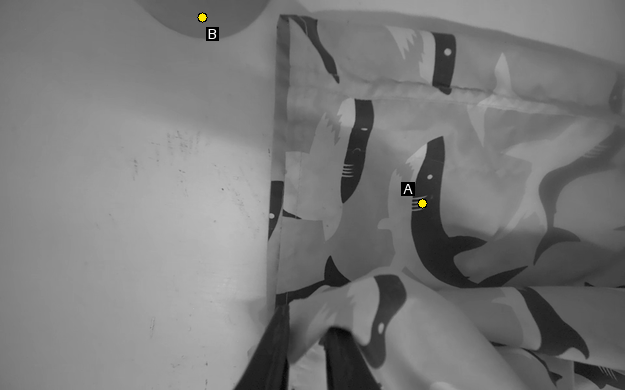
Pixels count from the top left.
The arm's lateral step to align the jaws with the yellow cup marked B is 0.059 m to the left.
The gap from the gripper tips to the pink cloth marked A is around 0.121 m.
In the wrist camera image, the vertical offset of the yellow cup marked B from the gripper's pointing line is 0.114 m up.
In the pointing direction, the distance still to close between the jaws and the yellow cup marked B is 0.086 m.
